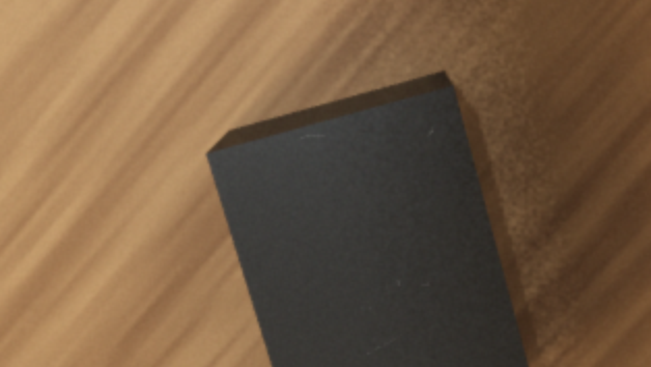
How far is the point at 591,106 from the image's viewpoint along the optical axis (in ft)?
0.73

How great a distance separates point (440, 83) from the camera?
0.20 meters

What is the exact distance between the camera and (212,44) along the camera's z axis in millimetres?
223

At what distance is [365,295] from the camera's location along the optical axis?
19.9 cm

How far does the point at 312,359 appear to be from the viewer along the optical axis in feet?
0.66

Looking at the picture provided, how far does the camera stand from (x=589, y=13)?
218mm

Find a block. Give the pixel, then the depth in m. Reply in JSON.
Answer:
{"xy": [376, 276], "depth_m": 0.199}

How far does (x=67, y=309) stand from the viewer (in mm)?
235

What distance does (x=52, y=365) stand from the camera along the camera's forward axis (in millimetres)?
238
